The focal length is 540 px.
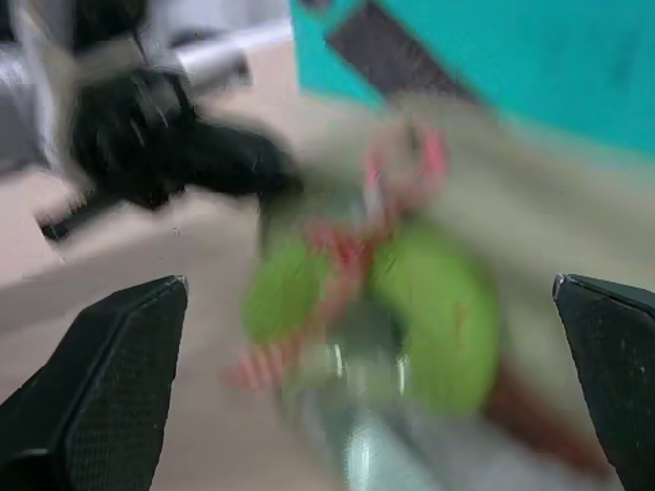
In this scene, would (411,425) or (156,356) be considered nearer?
(156,356)

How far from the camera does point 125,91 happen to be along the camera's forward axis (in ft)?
0.679

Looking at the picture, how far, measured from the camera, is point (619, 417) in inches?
3.13

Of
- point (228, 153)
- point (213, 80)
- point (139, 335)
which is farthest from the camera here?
point (213, 80)

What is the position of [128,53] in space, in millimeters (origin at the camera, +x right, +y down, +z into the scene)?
(-83, -80, 218)

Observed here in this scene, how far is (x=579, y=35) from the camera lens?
0.408 m

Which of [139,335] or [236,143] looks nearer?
[139,335]

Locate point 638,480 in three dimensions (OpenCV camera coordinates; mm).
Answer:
(44, 33, 76)

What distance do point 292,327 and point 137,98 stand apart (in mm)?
110

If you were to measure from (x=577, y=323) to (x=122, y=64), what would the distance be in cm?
19.9

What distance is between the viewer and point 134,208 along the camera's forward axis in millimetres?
225

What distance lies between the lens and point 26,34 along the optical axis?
0.201 m

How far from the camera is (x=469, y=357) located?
0.159 m

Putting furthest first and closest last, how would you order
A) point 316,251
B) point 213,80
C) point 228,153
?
point 213,80 → point 228,153 → point 316,251

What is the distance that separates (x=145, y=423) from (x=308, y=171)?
0.444 ft

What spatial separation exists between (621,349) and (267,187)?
142mm

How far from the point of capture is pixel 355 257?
0.165m

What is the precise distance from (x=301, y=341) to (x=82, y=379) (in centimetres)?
11.0

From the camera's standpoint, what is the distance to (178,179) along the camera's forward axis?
0.704ft

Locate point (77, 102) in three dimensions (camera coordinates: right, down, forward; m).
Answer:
(-0.101, -0.058, 0.212)

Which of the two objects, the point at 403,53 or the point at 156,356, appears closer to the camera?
the point at 156,356

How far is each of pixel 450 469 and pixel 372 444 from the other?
0.028 metres

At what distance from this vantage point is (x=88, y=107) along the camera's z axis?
8.24 inches
